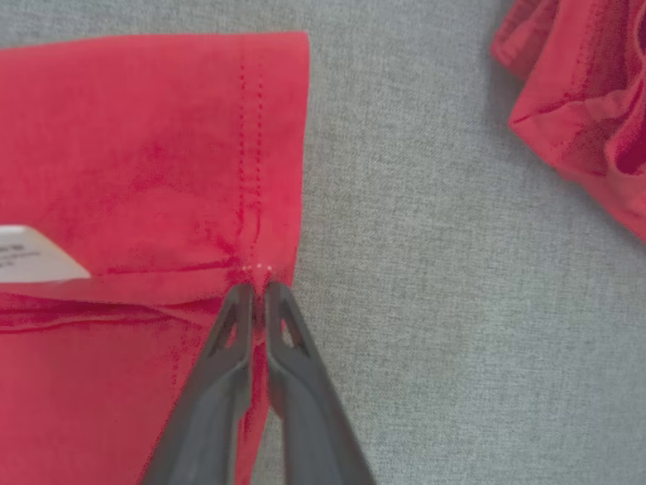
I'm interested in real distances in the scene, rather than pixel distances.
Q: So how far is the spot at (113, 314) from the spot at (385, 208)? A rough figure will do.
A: Roughly 0.10 meters
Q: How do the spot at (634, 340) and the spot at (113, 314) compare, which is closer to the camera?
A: The spot at (113, 314)
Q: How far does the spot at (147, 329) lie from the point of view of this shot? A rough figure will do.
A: Roughly 0.12 meters
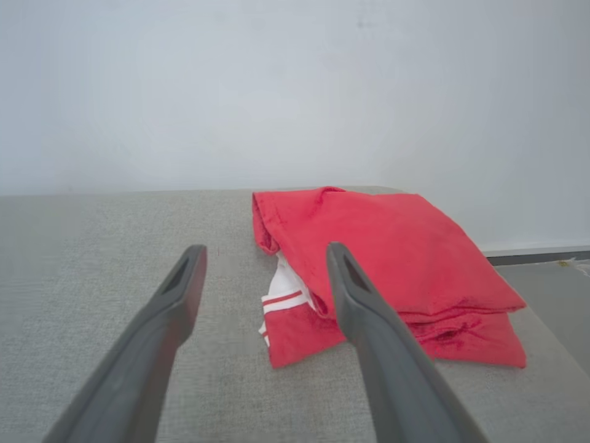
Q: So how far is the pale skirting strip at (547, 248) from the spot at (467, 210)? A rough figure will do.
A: Roughly 0.35 meters
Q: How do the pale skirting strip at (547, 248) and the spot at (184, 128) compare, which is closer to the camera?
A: The spot at (184, 128)
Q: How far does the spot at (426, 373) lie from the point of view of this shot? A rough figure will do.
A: Roughly 0.06 meters
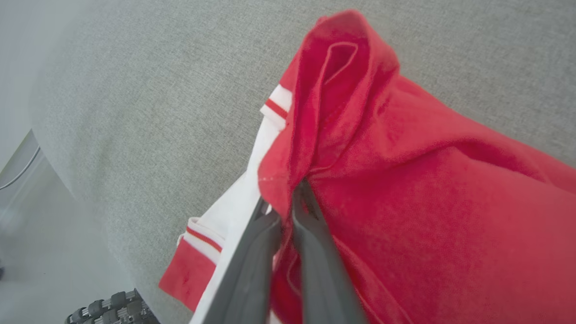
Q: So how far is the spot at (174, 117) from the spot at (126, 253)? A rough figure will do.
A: Roughly 0.11 meters
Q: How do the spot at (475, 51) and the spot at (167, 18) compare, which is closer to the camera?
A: The spot at (475, 51)
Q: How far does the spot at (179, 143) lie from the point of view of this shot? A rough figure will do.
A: Roughly 0.19 meters
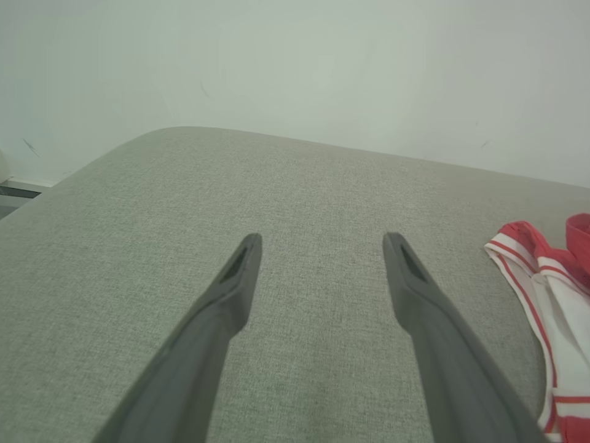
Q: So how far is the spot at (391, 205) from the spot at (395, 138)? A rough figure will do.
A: Roughly 0.36 meters
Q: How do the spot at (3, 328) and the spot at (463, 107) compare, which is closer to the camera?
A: The spot at (3, 328)
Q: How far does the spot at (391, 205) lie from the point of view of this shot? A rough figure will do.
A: Roughly 0.31 meters
